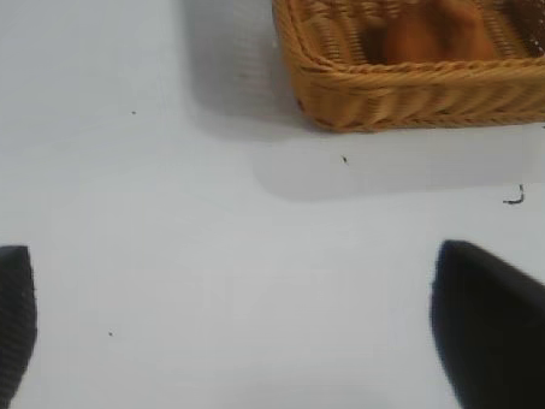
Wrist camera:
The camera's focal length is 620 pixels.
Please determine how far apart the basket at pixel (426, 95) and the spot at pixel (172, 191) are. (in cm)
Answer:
18.7 cm
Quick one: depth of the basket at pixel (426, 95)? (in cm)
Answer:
42.7 cm
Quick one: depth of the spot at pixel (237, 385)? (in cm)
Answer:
36.3 cm
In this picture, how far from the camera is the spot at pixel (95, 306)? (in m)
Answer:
0.378 m
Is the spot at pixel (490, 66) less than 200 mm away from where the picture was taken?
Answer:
No
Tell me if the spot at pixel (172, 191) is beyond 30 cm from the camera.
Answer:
Yes
